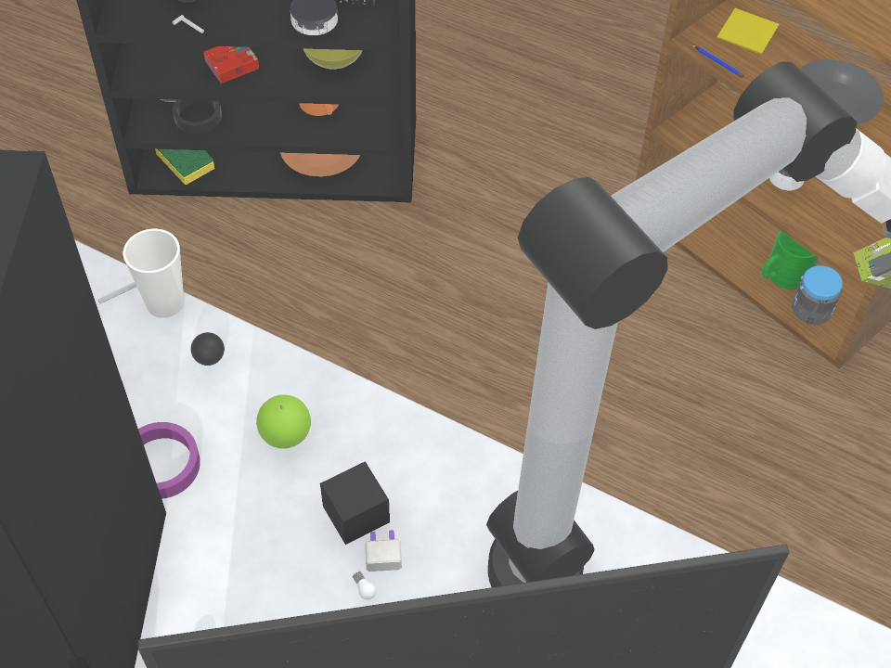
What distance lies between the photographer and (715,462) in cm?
247.4

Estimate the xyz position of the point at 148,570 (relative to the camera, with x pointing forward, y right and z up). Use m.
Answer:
(1.562, -0.341, -0.272)

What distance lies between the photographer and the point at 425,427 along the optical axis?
5.599ft

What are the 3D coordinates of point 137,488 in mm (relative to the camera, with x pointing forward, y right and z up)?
(1486, -337, -169)

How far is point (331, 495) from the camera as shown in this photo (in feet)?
5.191

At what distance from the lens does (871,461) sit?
2.480 metres

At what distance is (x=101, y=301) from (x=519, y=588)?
2.923 feet

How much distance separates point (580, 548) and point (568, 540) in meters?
0.019

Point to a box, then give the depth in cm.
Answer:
(355, 503), 157.7 cm

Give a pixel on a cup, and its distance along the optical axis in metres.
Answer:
(161, 282), 1.722 metres

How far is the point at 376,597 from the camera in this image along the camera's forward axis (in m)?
1.575

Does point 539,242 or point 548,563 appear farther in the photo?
point 548,563

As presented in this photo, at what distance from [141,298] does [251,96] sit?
86.1 centimetres

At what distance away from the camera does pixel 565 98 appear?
299.2 cm

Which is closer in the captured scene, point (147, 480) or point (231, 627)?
point (231, 627)

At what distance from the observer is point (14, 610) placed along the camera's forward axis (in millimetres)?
1225

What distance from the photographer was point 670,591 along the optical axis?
1176 millimetres

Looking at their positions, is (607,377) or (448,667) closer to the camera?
(448,667)

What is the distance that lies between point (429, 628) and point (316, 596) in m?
0.444
